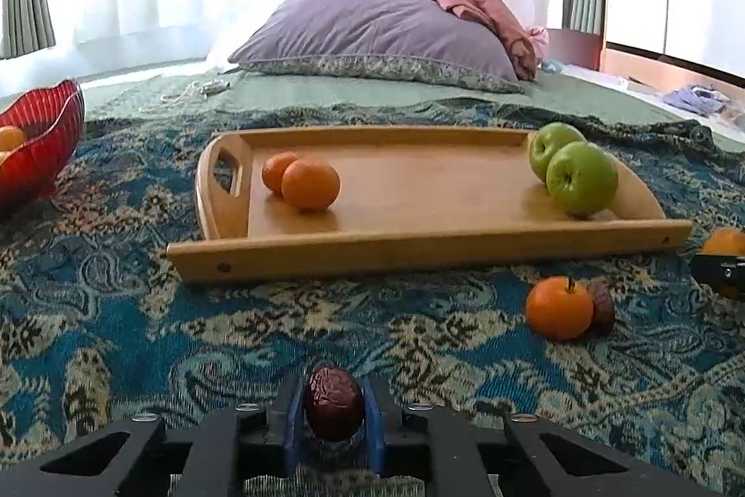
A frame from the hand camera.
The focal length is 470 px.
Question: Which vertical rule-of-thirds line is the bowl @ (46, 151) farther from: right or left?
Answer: right

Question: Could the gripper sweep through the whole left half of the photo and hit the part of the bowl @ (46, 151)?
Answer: yes

